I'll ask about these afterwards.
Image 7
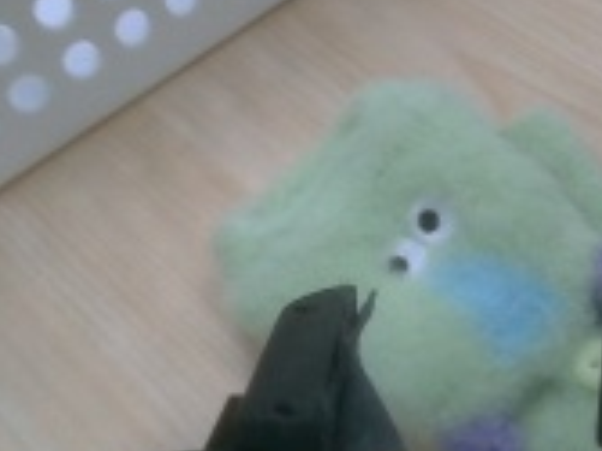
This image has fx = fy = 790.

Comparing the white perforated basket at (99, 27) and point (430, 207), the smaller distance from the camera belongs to point (430, 207).
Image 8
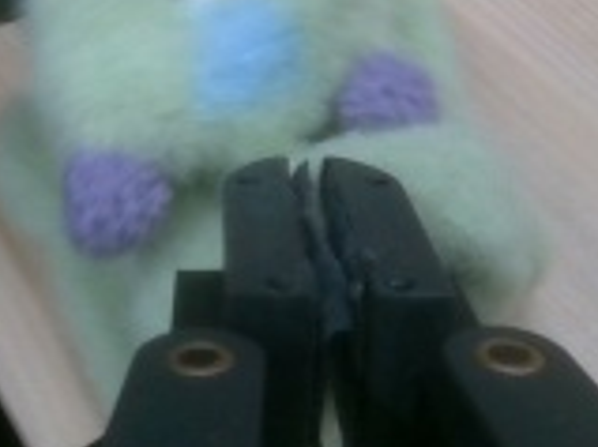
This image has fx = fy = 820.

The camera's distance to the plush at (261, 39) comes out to 11.9 cm.
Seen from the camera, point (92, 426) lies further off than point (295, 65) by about 4.6 cm.
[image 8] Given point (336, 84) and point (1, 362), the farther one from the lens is point (1, 362).
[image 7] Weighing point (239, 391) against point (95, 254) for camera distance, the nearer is point (239, 391).
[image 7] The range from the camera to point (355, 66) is 21.9 cm.
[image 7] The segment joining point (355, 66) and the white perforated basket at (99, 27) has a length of 6.6 cm.
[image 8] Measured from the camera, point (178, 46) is 11.9 cm away.
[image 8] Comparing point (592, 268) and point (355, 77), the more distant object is point (592, 268).
